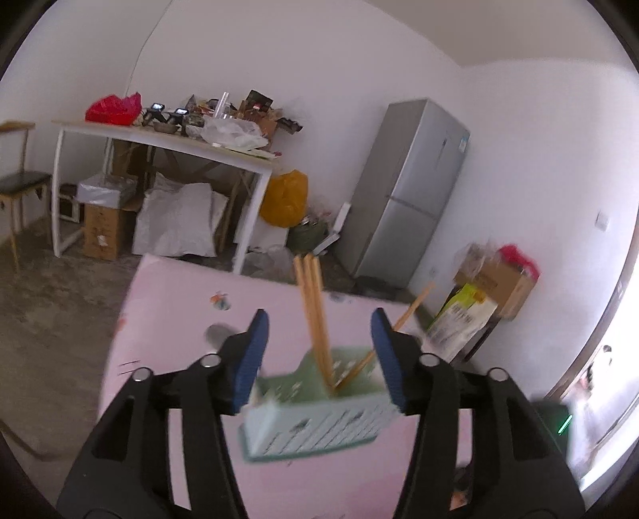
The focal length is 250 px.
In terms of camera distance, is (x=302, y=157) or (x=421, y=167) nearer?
(x=421, y=167)

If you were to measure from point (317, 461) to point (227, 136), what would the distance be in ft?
3.407

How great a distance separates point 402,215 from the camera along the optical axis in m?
1.900

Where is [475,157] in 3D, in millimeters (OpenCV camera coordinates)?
(1391, -870, 1776)

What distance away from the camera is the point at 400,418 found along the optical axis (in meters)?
0.320

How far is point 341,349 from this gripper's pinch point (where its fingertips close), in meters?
0.118

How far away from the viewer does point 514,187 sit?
1396 mm

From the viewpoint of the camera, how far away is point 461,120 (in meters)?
2.010

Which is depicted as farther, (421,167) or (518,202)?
(421,167)

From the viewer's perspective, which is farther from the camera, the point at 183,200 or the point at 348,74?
the point at 348,74

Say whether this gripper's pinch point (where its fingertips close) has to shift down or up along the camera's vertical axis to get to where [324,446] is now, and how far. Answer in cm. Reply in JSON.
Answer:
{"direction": "down", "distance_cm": 18.9}

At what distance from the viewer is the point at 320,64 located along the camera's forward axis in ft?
5.724

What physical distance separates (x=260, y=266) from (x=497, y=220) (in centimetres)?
174.4

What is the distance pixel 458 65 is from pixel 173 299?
3.422m

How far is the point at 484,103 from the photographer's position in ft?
5.522

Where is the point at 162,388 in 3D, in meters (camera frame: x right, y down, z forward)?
(-0.054, 0.046, 0.061)

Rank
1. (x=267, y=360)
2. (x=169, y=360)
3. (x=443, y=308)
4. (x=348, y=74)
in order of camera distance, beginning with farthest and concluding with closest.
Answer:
1. (x=348, y=74)
2. (x=443, y=308)
3. (x=267, y=360)
4. (x=169, y=360)

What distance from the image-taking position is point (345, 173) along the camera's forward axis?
7.345ft

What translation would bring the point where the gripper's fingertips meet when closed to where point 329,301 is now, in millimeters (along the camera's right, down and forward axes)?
(21, 84, 476)

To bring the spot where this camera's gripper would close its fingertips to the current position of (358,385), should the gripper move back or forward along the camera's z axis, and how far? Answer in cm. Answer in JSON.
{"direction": "forward", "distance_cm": 11.3}

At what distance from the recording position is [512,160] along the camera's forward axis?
141.5cm

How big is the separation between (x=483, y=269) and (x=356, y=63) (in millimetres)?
2089

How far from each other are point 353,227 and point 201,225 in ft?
4.272

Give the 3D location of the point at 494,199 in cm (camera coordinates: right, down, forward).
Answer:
(138.7, -43.8, 156.9)

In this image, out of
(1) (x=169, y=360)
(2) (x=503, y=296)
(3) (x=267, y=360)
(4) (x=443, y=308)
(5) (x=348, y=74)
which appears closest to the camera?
(1) (x=169, y=360)

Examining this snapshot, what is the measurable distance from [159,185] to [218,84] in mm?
1116

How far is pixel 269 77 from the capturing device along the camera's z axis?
1.698 m
